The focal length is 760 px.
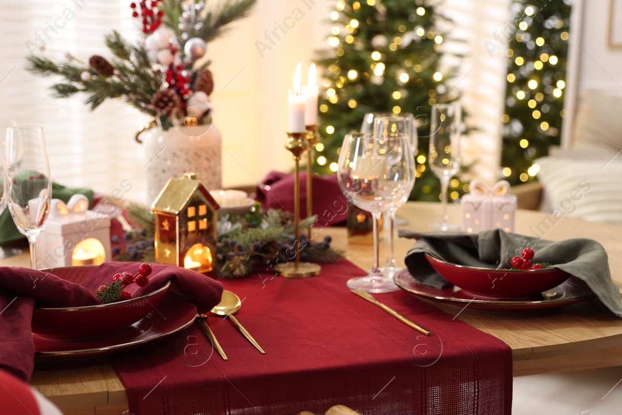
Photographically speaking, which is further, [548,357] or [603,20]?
[603,20]

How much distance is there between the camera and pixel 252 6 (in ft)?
6.10

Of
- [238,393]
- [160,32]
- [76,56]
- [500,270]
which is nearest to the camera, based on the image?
[238,393]

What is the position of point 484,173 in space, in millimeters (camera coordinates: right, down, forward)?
(1091, -210, 4818)

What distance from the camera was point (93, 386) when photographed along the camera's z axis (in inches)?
34.8

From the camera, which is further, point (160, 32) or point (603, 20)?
point (603, 20)

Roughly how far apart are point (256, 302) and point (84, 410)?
0.35 meters

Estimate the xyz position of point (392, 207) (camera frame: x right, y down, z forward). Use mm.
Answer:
(138, 1, 1295)

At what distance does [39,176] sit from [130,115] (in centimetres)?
304

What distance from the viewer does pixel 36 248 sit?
4.59ft

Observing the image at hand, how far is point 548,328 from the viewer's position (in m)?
1.09

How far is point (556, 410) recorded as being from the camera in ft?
8.80

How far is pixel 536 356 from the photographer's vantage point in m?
1.01

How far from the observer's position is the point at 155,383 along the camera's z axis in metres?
0.89

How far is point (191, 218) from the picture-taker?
1305 millimetres

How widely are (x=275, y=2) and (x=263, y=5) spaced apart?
0.25ft

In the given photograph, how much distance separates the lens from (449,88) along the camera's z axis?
13.2ft

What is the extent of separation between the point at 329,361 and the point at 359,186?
383 millimetres

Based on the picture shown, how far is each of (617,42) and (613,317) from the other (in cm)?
327

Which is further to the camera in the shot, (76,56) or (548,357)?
(76,56)

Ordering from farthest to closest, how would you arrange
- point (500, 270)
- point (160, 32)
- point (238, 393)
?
point (160, 32) → point (500, 270) → point (238, 393)

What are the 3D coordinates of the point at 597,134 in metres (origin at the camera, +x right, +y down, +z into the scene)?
(1.35, -0.34, 3.61)

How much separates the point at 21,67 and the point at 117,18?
67 cm
